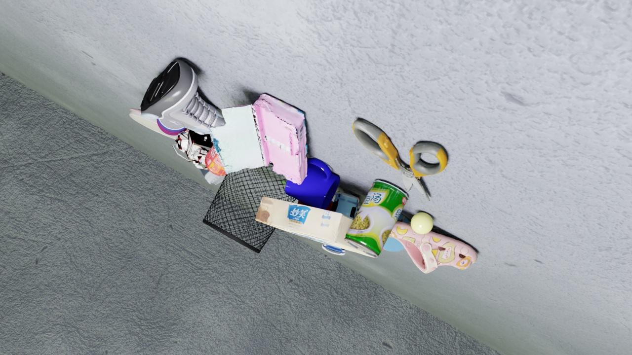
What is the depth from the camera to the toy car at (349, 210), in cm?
101.2
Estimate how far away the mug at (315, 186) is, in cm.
90.6
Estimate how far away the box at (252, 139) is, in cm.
77.3
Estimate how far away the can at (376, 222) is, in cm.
78.4
